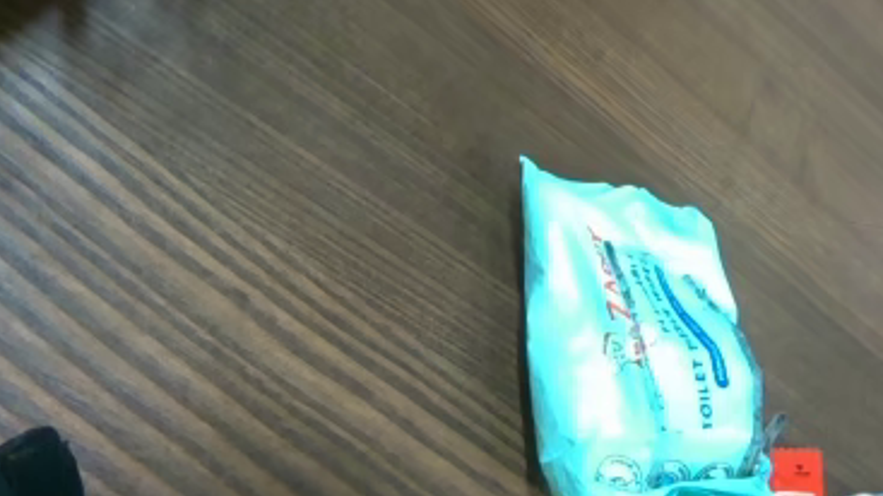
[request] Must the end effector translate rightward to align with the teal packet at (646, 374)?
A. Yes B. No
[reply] A
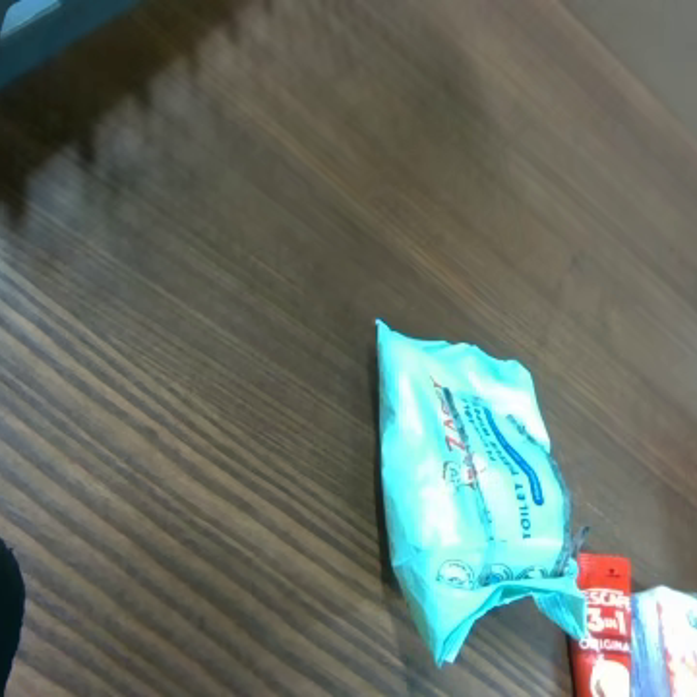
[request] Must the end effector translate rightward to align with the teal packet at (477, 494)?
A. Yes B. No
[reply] A
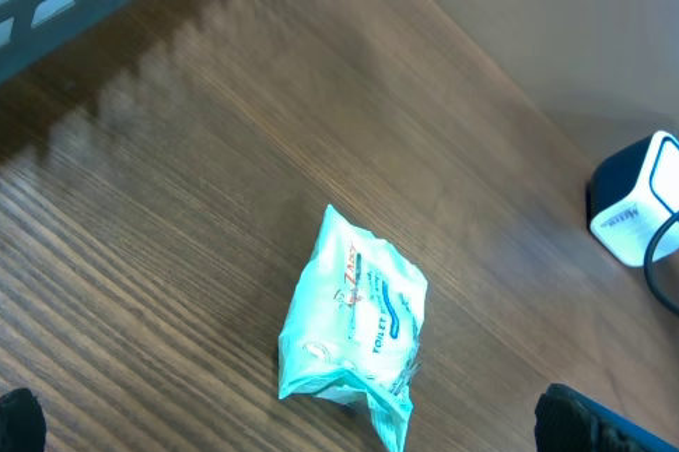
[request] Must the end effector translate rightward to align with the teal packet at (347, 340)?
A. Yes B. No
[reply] A
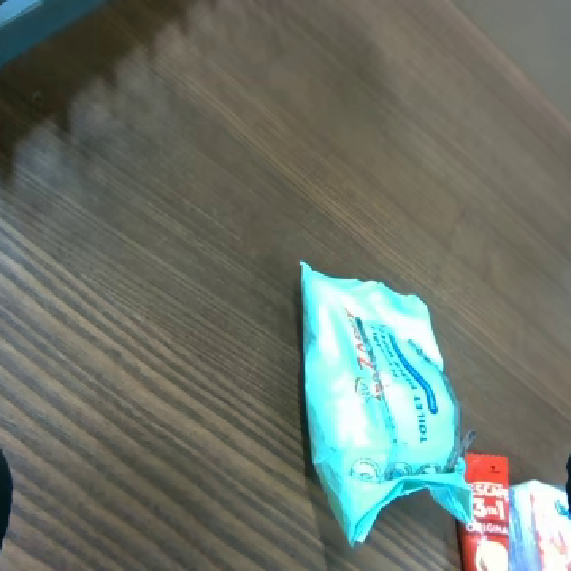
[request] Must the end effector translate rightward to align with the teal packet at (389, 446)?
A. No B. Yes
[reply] B
